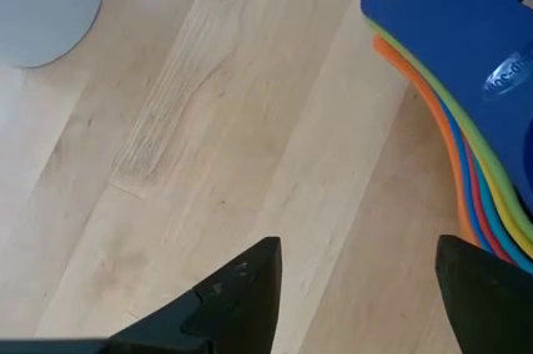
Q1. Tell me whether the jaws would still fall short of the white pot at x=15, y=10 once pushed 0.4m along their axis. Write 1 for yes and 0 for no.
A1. 0

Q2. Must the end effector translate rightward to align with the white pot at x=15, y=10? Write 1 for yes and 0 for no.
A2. 0

